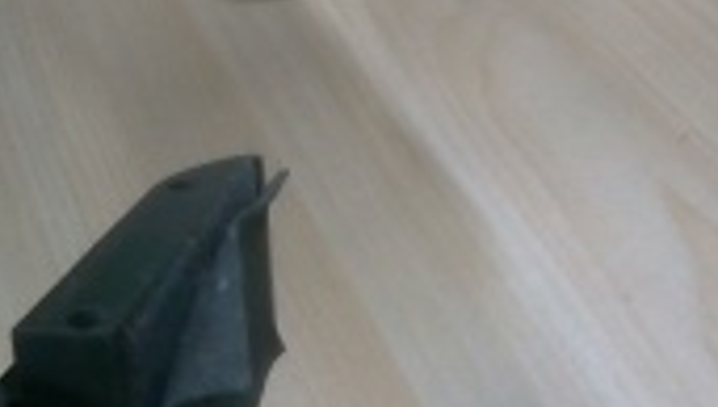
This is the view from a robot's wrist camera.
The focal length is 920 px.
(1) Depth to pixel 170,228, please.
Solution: 3.3in
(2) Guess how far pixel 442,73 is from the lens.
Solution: 8.8in
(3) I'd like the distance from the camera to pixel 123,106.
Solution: 9.2in
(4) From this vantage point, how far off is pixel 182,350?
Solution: 3.1in
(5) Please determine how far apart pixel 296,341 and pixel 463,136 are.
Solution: 2.4in
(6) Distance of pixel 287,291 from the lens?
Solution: 7.6in
